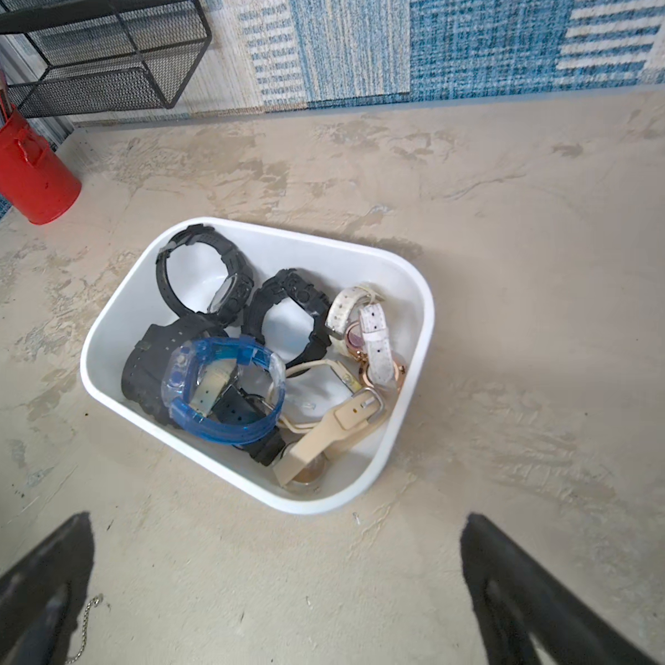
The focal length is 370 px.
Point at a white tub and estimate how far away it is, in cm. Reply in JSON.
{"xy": [337, 264], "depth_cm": 28.0}
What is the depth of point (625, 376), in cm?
23.4
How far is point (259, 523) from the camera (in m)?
0.259
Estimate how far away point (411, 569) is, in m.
0.220
